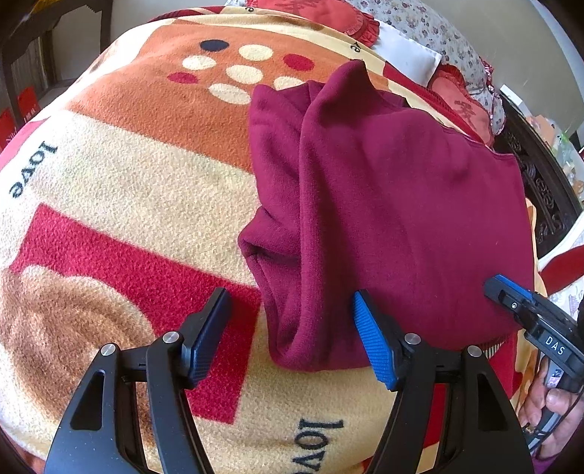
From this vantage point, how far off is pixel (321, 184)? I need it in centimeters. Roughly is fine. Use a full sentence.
The z-distance from the camera to pixel (321, 184) is 12 centimeters.
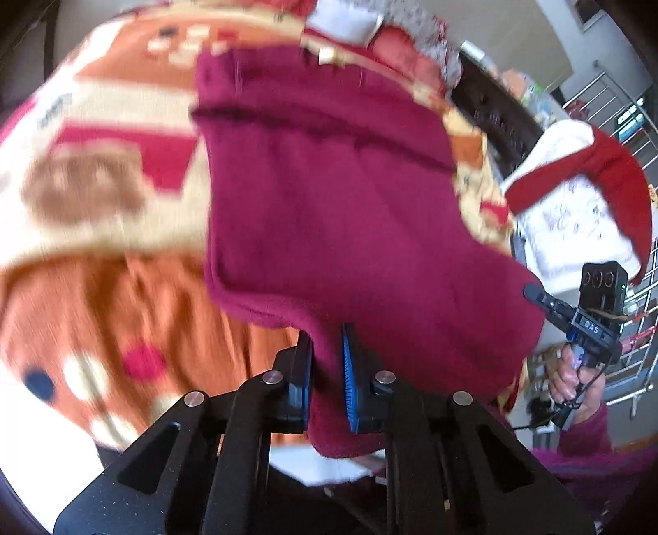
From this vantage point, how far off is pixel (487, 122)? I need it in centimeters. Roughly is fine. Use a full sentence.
The z-distance from the camera to pixel (487, 122) is 98 centimeters.
